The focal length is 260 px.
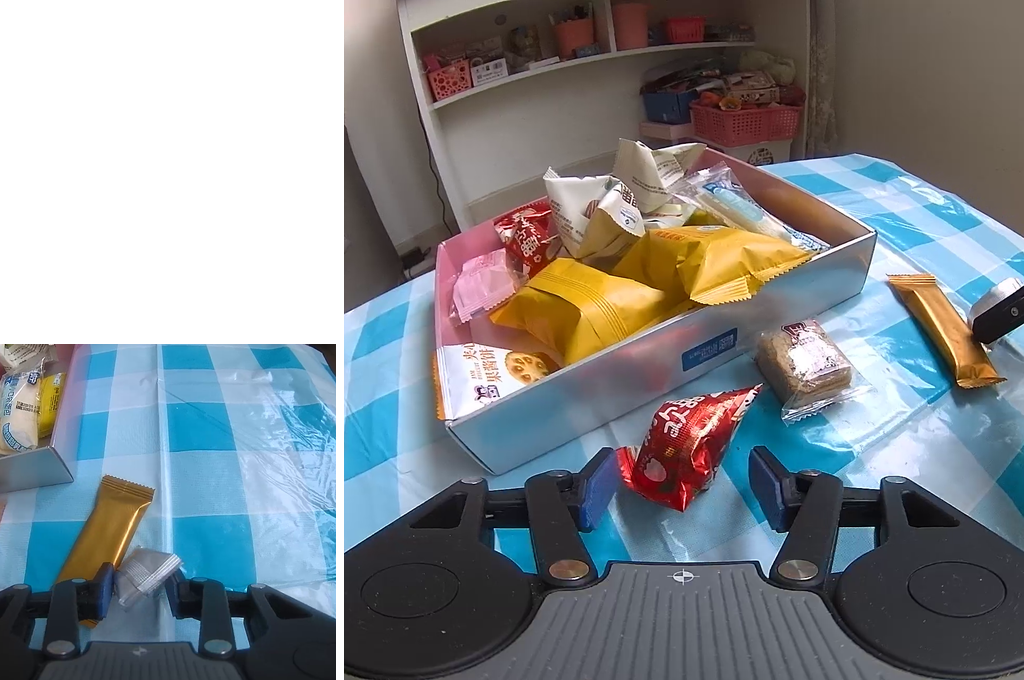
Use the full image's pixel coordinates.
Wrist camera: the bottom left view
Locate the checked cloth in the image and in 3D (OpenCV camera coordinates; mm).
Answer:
(213, 436), at (39, -63, 217)

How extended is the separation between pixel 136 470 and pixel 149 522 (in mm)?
45

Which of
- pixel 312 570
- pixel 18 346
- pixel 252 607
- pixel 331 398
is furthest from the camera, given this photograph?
pixel 331 398

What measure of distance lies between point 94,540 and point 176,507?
6.2 centimetres

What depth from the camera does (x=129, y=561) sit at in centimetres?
13.7

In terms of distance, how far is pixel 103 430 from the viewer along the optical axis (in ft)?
0.742

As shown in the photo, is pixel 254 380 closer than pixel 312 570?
No

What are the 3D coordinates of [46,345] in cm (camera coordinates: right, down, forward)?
(-13.3, -19.1, 23.8)

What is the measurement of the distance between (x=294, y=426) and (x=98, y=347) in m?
0.253

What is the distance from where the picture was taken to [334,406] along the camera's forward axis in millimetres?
229

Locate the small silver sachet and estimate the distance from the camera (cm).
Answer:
(146,574), 12.9 cm

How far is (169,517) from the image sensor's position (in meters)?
0.189

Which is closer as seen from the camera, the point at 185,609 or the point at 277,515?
the point at 185,609

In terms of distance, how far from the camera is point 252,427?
0.221 meters

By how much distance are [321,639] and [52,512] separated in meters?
0.194

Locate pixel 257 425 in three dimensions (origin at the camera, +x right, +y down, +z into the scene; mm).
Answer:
(82, -77, 222)

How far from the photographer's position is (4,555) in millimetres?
181

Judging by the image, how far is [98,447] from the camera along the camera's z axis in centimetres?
21.8

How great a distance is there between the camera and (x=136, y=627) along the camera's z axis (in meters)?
0.159
